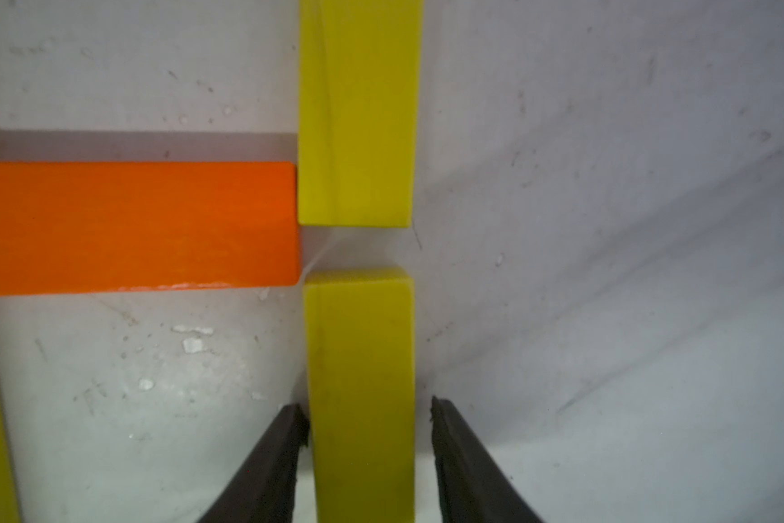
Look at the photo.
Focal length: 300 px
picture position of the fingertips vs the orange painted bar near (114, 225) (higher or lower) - Lower.
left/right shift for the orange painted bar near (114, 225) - 58 millimeters left.
